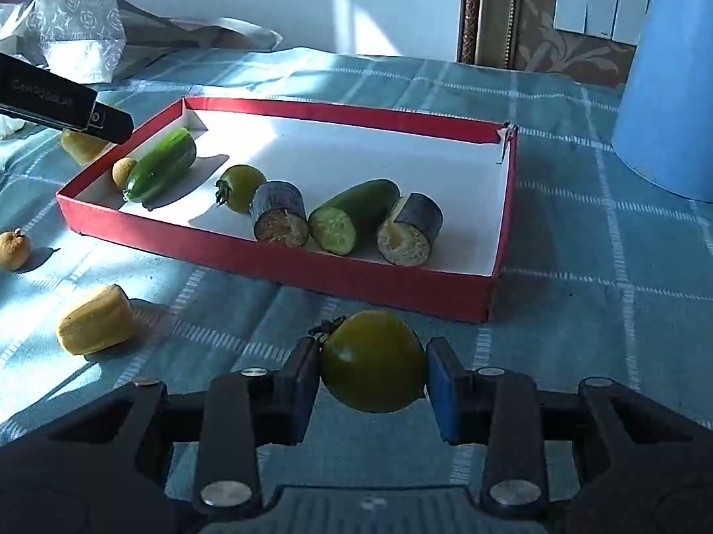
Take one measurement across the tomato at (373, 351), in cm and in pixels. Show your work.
Actual size ≈ 2.9 cm
Edge pixels: (373, 311), (373, 412)
Apparent size = 412 − 311 = 101 px
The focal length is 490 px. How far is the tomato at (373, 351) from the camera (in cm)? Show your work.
Depth = focal length × actual size / apparent size = 490 × 2.9 / 101 = 14.1 cm
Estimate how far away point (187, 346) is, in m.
0.252
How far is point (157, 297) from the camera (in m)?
0.282
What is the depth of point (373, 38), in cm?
78.0
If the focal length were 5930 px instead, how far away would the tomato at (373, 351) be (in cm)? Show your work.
Depth = focal length × actual size / apparent size = 5930 × 2.9 / 101 = 170.3 cm
